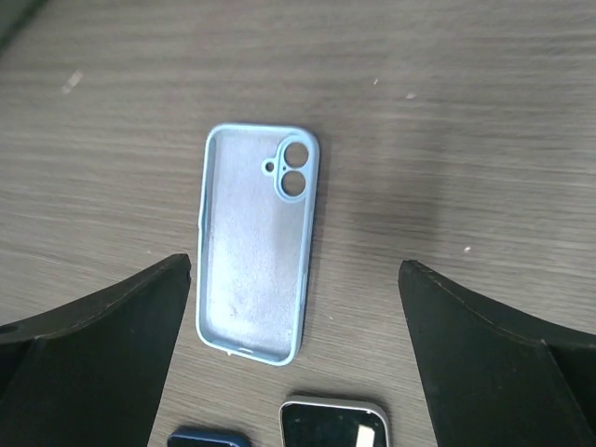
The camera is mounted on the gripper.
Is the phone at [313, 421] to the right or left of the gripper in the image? Right
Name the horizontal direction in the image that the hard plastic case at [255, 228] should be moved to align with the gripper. Right
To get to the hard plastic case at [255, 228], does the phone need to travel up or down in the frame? Up
